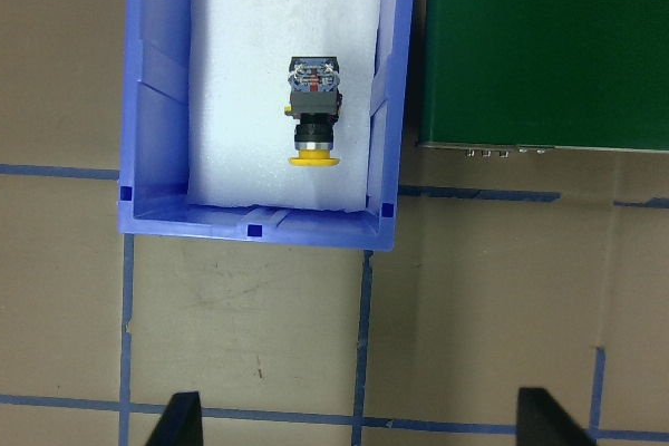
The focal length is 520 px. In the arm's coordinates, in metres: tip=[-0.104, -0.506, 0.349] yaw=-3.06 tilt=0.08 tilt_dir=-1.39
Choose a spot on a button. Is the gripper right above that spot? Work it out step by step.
Button: at (314, 117)
Going straight down, the gripper lands at: (333, 262)
Gap right in the picture: about -0.014 m
Gap up in the picture: about 0.122 m
Picture right, in the arm's axes = (cos(yaw), sin(yaw)) = (cos(-3.06), sin(-3.06)) = (-0.997, -0.082)
Picture up, in the arm's axes = (-sin(yaw), cos(yaw)) = (0.082, -0.997)
Move = gap right * picture right + gap up * picture up = -0.014 * (-0.997, -0.082) + 0.122 * (0.082, -0.997) = (0.024, -0.120) m
Target = tip + move = (-0.104, -0.506) + (0.024, -0.120) = (-0.080, -0.626) m
Distance to move = sqrt(0.024^2 + (-0.120)^2) = 0.122 m
Lined up (within 0.02 m)? 0.122 >= 0.02, so no
